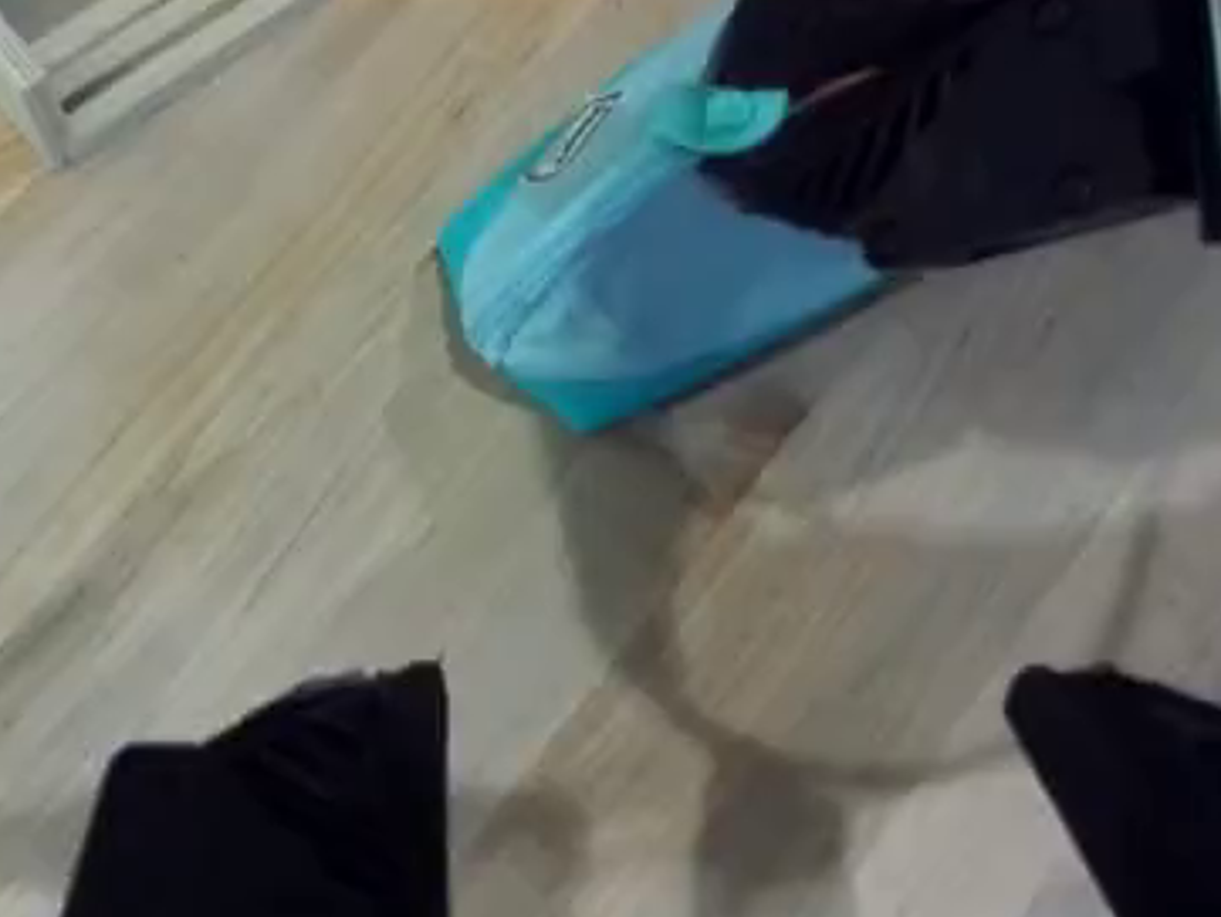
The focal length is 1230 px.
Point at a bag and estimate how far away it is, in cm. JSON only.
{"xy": [640, 262], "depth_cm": 31.4}
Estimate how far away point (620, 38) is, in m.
0.40
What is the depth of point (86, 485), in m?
0.36
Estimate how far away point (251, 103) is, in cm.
38.6
